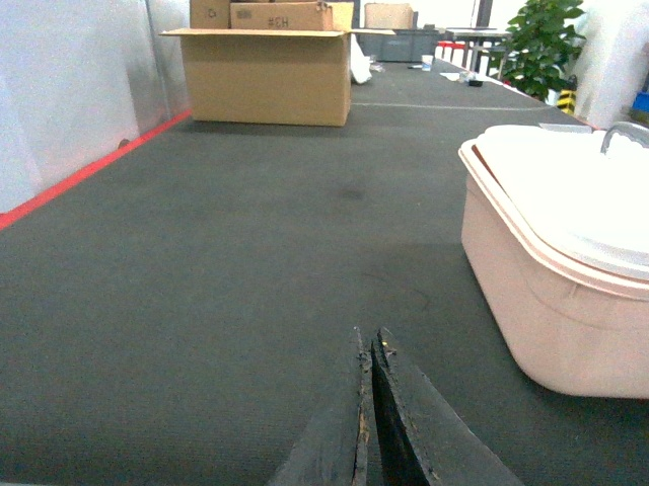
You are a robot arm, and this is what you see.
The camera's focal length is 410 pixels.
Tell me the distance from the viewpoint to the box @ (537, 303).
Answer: 12.8 in
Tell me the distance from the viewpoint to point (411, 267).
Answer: 21.1 in
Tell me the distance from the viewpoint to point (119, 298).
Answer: 18.7 in
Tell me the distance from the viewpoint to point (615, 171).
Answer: 15.0 in
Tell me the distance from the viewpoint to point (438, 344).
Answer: 16.2 in
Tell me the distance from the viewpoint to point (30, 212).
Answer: 26.6 in
